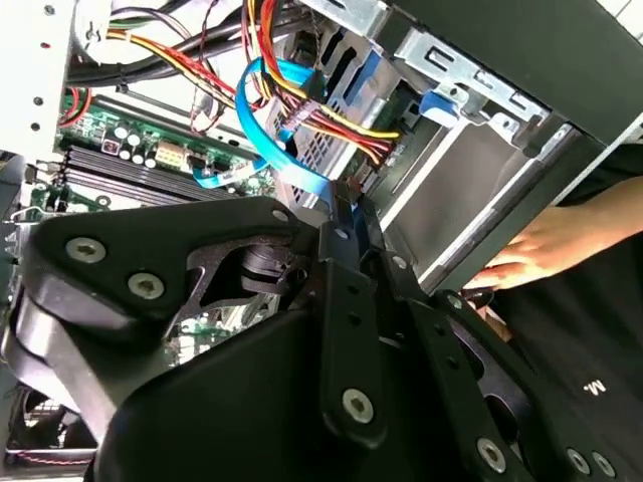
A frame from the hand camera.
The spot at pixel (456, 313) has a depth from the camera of 11.7 centimetres.
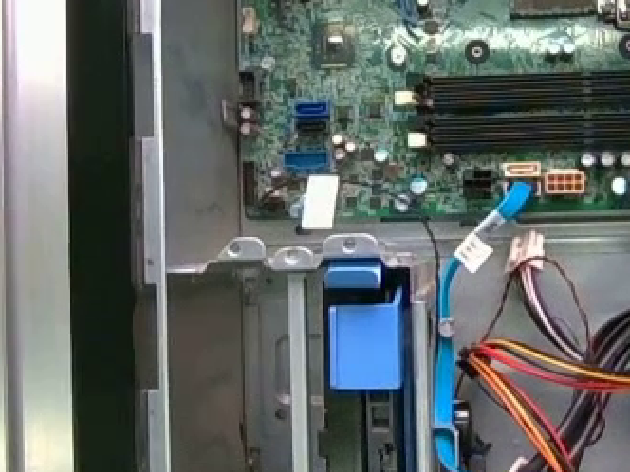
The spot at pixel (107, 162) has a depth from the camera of 23.1 centimetres.
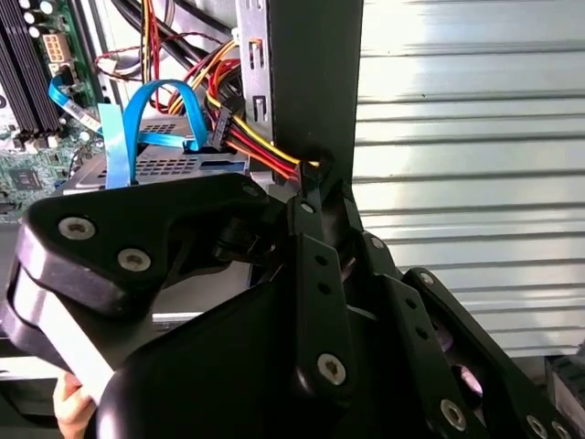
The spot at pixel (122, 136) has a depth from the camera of 12.8 centimetres.
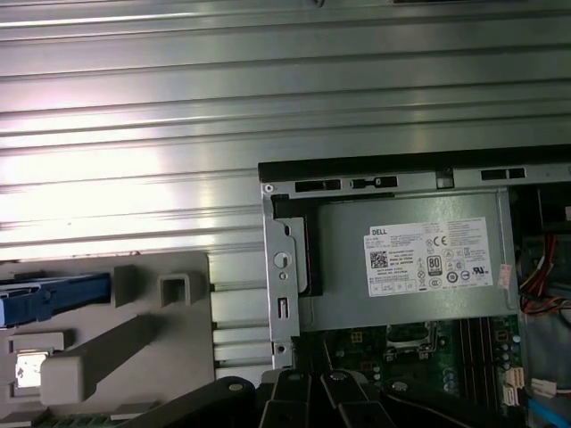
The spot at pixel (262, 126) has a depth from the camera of 38.1 centimetres.
